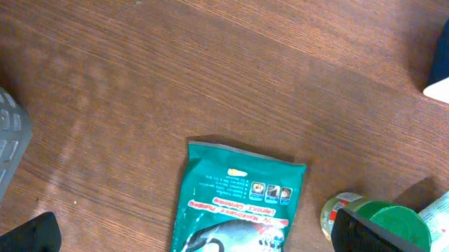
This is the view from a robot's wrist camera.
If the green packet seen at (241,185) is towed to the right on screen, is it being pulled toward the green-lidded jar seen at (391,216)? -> yes
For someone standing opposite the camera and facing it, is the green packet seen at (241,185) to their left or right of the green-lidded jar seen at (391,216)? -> right
